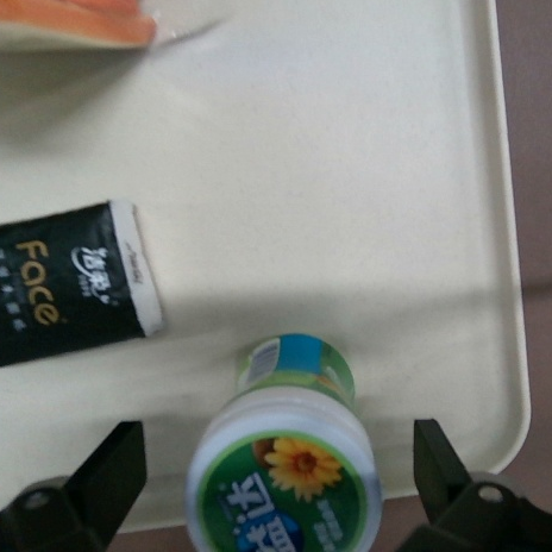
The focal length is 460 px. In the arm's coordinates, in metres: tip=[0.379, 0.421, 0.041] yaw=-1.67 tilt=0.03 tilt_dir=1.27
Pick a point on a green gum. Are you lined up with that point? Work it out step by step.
Green gum: at (283, 487)
Spot straight below the gripper: (283, 424)
Gap right in the image ~ 0.002 m
Gap up in the image ~ -0.004 m
Image right, in the arm's axes = (cos(yaw), sin(yaw)) = (cos(-1.67), sin(-1.67)) = (-0.099, -0.995)
Image up, in the arm's axes = (-sin(yaw), cos(yaw)) = (0.995, -0.099)
Move = gap right * image right + gap up * image up = 0.002 * (-0.099, -0.995) + (-0.004) * (0.995, -0.099) = (-0.004, -0.002) m
New position = tip + move = (0.379, 0.421) + (-0.004, -0.002) = (0.375, 0.419) m
Distance to move = sqrt((-0.004)**2 + (-0.002)**2) = 0.004 m
Lined up (within 0.02 m)? 0.004 < 0.02, so yes
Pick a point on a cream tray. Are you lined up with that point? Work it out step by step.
Cream tray: at (343, 160)
Spot straight below the gripper: (283, 424)
Gap right in the image ~ 0.023 m
Gap up in the image ~ 0.093 m
Image right, in the arm's axes = (cos(yaw), sin(yaw)) = (cos(-1.67), sin(-1.67)) = (-0.099, -0.995)
Image up, in the arm's axes = (-sin(yaw), cos(yaw)) = (0.995, -0.099)
Move = gap right * image right + gap up * image up = 0.023 * (-0.099, -0.995) + 0.093 * (0.995, -0.099) = (0.090, -0.032) m
New position = tip + move = (0.379, 0.421) + (0.090, -0.032) = (0.469, 0.389) m
Distance to move = sqrt(0.090**2 + (-0.032)**2) = 0.096 m
Lined up (within 0.02 m)? 0.096 >= 0.02, so no
